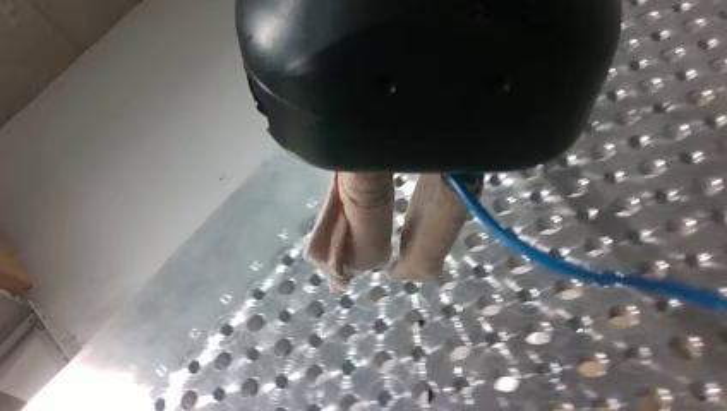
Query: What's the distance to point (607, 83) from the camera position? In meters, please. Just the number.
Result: 0.234
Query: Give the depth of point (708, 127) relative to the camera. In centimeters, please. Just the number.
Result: 20.5
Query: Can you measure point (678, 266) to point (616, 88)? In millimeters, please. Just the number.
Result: 90
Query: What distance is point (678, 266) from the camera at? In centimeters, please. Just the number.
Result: 18.0
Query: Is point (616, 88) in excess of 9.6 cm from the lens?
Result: Yes.
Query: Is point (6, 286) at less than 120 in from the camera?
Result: Yes.
